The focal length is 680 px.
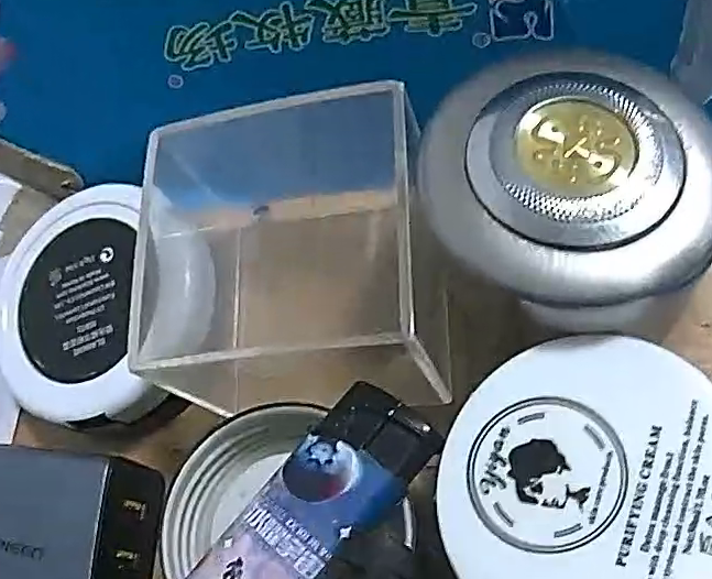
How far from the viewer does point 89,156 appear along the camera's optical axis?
0.214 meters

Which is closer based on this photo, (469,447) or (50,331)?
(469,447)

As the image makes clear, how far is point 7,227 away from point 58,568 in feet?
0.408

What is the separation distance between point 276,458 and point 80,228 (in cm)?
9.6

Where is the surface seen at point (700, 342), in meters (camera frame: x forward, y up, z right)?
(0.163, -0.010, 0.091)

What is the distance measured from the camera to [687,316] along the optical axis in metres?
0.167

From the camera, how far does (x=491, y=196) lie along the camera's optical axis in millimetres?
133

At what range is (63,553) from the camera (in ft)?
0.490

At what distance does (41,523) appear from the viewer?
0.154 m

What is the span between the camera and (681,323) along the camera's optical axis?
167 mm

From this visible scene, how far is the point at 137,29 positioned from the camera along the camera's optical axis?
180 mm

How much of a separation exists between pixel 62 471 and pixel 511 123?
136 mm

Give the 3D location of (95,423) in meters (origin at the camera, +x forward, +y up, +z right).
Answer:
(0.177, -0.034, -0.073)

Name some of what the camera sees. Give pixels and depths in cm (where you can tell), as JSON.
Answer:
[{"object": "silver puck light", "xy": [573, 189], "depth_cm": 12.8}, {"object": "clear acrylic cube", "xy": [293, 254]}, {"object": "cream jar", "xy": [594, 484], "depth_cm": 11.9}, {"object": "grey PISEN charger", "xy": [48, 553], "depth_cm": 15.0}, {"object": "lighter", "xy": [293, 547], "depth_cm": 13.0}]

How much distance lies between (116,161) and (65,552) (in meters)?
0.126

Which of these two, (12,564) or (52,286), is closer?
(12,564)

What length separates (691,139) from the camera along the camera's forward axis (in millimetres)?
128

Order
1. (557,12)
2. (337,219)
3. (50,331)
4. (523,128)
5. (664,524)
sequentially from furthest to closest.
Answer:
1. (337,219)
2. (50,331)
3. (557,12)
4. (523,128)
5. (664,524)
